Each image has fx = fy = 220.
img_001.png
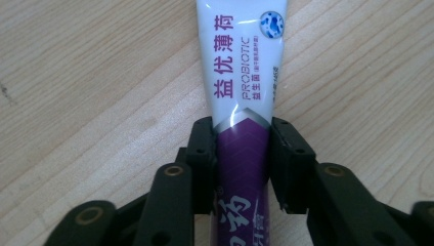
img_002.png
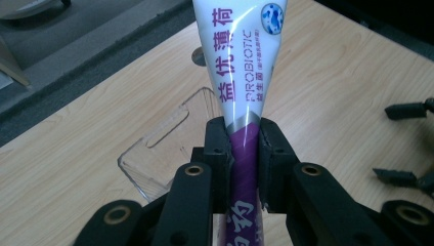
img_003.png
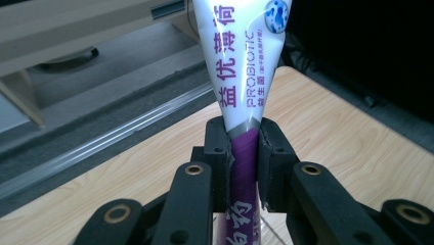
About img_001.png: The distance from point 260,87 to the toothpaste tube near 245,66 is 1 centimetre.
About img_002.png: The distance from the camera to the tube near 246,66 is 9 centimetres.
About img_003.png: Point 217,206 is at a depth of 8 centimetres.
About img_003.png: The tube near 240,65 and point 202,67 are 151 centimetres apart.
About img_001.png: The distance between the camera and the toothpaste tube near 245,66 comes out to 9 centimetres.
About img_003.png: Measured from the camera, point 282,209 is 8 centimetres away.
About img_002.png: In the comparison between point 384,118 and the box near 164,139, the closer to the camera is the box near 164,139.
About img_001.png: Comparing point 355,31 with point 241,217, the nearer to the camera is point 241,217.
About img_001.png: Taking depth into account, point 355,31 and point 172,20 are 10 centimetres apart.
